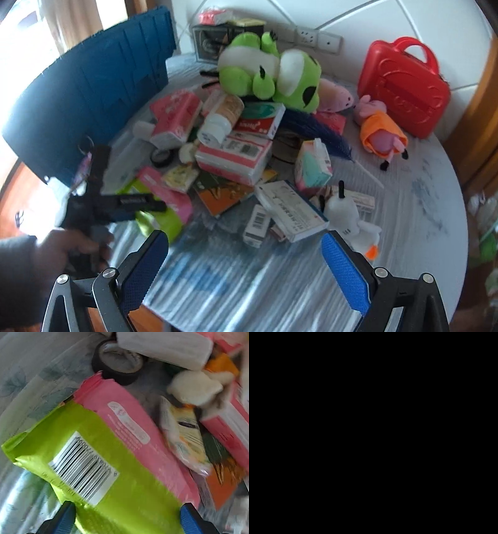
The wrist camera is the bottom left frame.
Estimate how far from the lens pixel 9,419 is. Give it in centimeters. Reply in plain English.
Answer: The distance from the camera to pixel 9,419 is 11.8 cm.
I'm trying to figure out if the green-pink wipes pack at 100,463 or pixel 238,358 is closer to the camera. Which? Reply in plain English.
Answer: In the comparison between the green-pink wipes pack at 100,463 and pixel 238,358, the closer to the camera is the green-pink wipes pack at 100,463.
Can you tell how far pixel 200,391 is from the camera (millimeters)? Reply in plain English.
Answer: The camera sees pixel 200,391 at a depth of 151 mm.
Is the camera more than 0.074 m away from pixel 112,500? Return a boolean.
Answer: true
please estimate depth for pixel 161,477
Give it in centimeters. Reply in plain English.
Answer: The z-distance from the camera to pixel 161,477 is 11.1 cm.
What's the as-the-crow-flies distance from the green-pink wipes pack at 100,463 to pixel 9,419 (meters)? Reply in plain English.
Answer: distance from the green-pink wipes pack at 100,463 to pixel 9,419 is roughly 0.092 m
